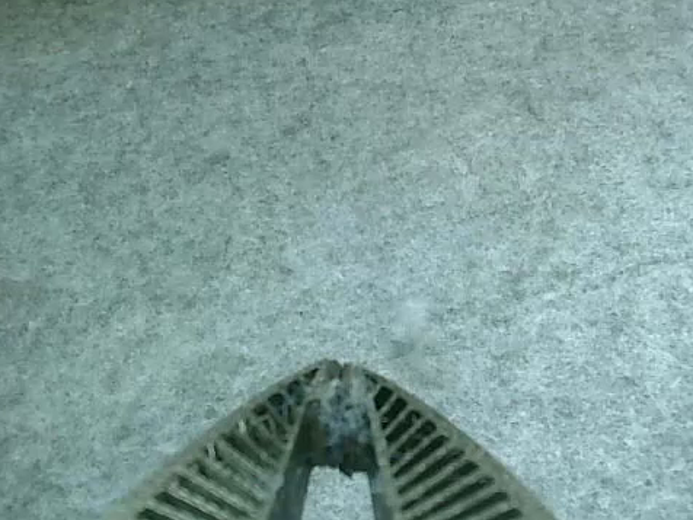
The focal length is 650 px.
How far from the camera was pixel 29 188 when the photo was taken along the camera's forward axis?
0.249 metres

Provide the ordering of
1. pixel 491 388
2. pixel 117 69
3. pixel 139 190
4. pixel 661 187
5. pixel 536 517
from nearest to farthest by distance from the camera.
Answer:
pixel 536 517
pixel 491 388
pixel 661 187
pixel 139 190
pixel 117 69

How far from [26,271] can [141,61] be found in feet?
0.325

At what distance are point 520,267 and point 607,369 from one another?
0.042 metres

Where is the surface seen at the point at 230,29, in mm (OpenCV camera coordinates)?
(-49, -97, 280)

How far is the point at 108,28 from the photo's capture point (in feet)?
0.942

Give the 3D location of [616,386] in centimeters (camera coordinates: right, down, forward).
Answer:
(8.1, 3.8, 19.2)

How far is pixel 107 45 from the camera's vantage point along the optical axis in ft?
0.924

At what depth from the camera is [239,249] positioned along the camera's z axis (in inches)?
8.97

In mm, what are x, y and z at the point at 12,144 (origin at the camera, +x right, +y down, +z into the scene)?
(-128, -44, 260)

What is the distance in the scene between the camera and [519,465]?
18.5 cm

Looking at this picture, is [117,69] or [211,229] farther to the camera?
[117,69]

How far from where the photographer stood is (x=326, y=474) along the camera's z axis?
190 millimetres

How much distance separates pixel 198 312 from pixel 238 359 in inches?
0.86

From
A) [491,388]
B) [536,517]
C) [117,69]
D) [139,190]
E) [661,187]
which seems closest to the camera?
[536,517]

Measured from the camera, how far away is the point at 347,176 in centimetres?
23.9

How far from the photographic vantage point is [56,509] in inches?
7.60

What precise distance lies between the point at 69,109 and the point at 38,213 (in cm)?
4.8

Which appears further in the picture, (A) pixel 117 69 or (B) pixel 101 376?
(A) pixel 117 69

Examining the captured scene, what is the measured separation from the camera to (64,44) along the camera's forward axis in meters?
0.284

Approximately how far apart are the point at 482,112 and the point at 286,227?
87mm

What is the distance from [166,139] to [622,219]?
16.9 cm

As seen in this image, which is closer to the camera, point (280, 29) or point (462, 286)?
point (462, 286)
